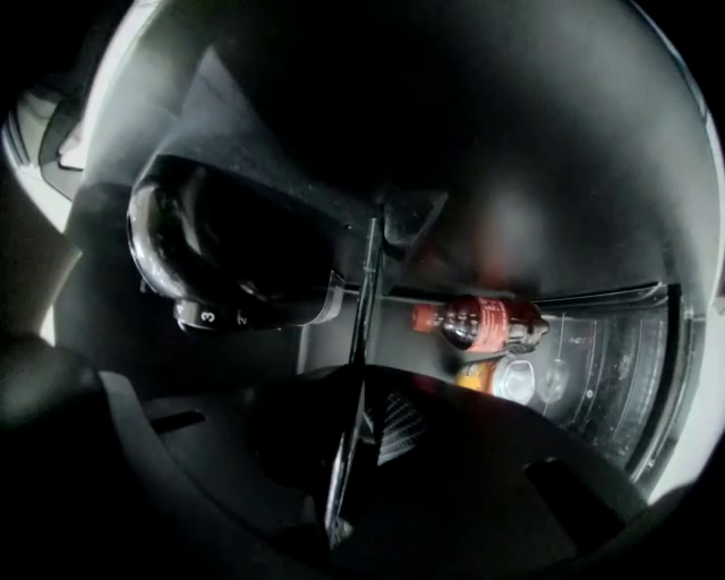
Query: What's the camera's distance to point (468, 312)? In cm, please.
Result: roughly 14.8cm
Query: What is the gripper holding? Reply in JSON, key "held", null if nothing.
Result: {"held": null}
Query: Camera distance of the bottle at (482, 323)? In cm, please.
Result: roughly 13.8cm
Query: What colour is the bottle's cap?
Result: Red
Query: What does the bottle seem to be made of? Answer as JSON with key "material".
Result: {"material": "plastic"}
